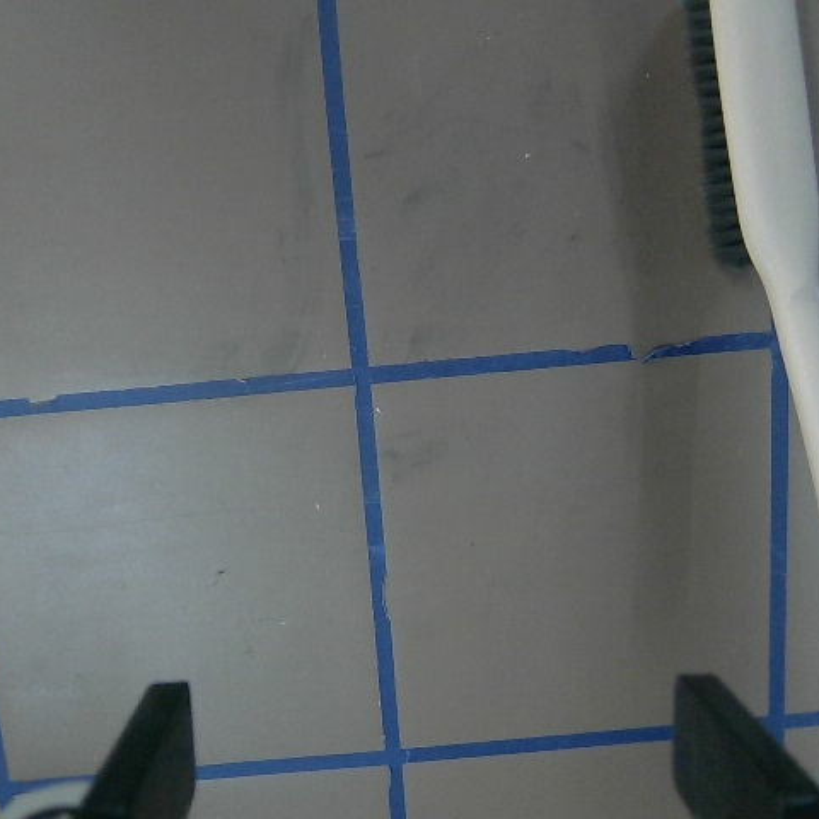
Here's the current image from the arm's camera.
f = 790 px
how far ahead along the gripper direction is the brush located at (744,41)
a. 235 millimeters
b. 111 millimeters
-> a. 235 millimeters
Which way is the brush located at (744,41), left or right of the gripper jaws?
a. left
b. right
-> b. right
